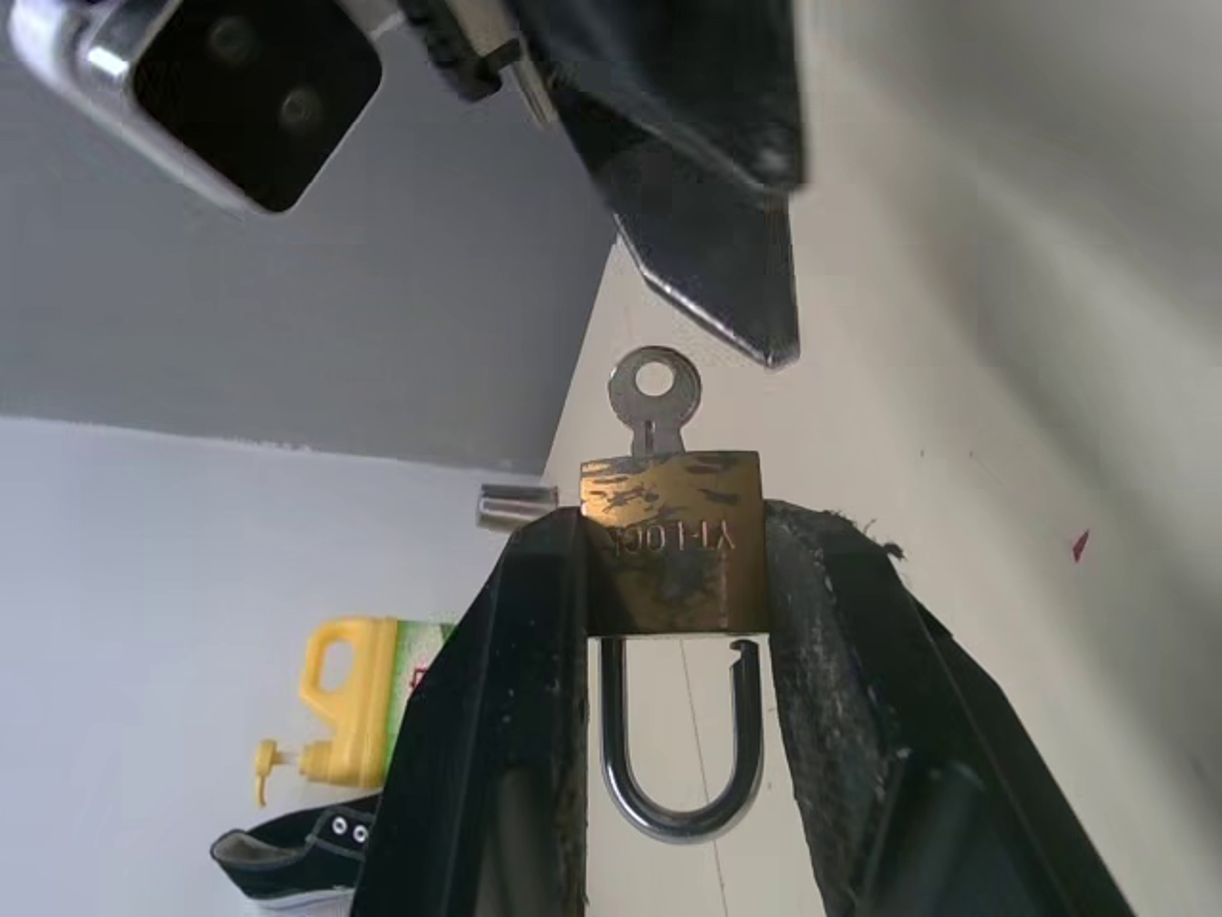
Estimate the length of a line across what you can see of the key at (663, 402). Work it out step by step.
True size: about 1.3 cm
Edges: (610, 402), (699, 402)
Size in the image = 699 - 610 = 89 px
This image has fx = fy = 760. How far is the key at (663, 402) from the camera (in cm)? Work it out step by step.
Distance from the camera = focal length * true size / size in the image = 760 * 1.3 / 89 = 11.1 cm
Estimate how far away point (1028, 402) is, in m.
0.165
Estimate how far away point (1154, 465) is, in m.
0.134
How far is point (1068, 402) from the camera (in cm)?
15.4
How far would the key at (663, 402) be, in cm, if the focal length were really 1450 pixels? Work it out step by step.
Distance from the camera = focal length * true size / size in the image = 1450 * 1.3 / 89 = 21.2 cm
